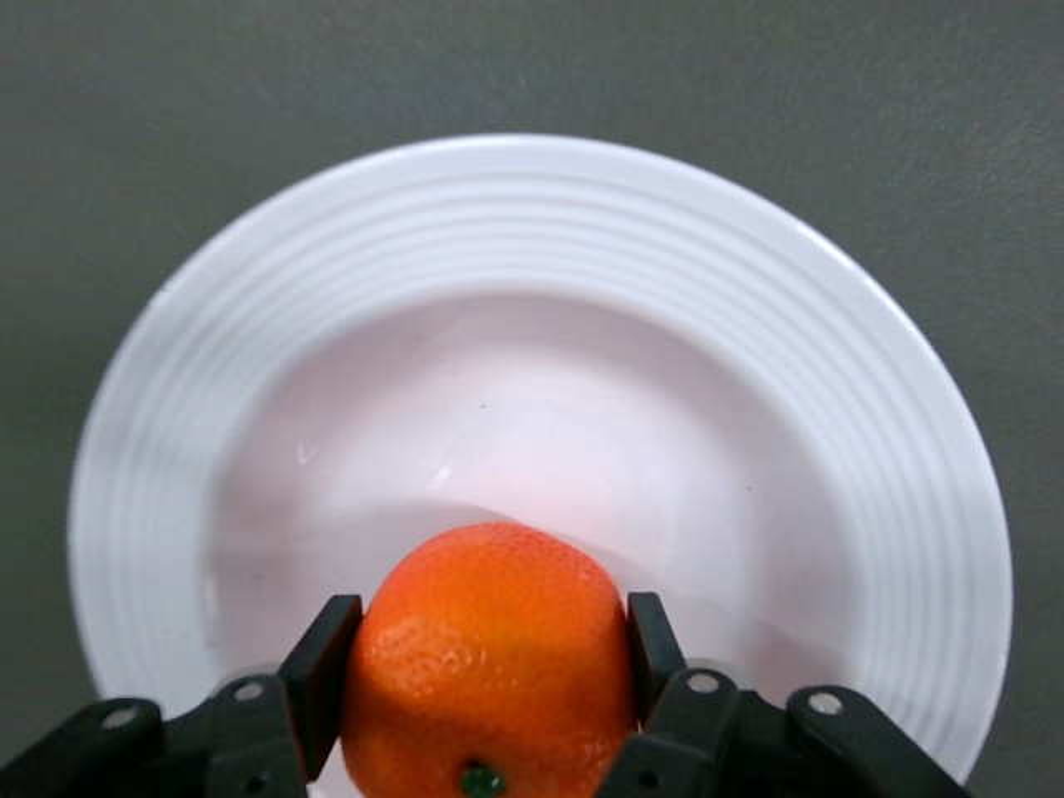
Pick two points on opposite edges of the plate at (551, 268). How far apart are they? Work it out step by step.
Physical size ≈ 20.3 cm
Opposite edges: (95, 402), (994, 478)
Apparent size = √((994 − 95)² + (478 − 402)²) = 902 px
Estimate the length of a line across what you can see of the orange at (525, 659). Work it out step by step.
Physical size ≈ 5.8 cm
Opposite edges: (349, 659), (630, 659)
Apparent size = 630 − 349 = 281 px
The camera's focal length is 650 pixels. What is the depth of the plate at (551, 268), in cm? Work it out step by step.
Distance from the camera = focal length × physical size / apparent size = 650 × 20.3 / 902 = 14.6 cm
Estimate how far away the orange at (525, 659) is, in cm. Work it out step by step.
Distance from the camera = focal length × physical size / apparent size = 650 × 5.8 / 281 = 13.4 cm
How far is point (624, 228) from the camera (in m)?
0.135
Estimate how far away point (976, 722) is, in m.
0.148
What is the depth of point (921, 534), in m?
0.143
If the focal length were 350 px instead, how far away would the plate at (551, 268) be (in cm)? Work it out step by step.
Distance from the camera = focal length × physical size / apparent size = 350 × 20.3 / 902 = 7.9 cm
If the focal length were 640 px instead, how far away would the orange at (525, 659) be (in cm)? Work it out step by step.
Distance from the camera = focal length × physical size / apparent size = 640 × 5.8 / 281 = 13.2 cm
